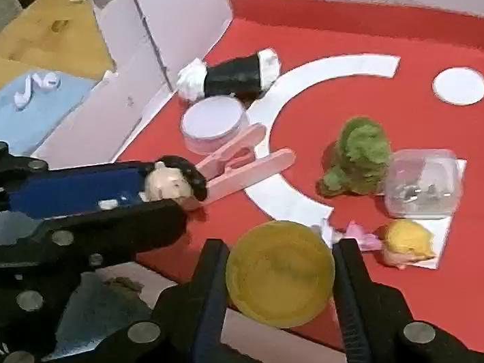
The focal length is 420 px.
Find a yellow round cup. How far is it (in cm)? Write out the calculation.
Location: (281, 280)
Opposite edges: (280, 220), (280, 328)
Size in pixels = 328 - 220 = 108 px
Actual size ~ 3.1 cm
Distance from the camera = focal length * actual size / size in pixels = 420 * 3.1 / 108 = 12.1 cm
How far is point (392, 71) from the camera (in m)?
0.26
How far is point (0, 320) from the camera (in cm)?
7.9
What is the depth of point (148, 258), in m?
0.20
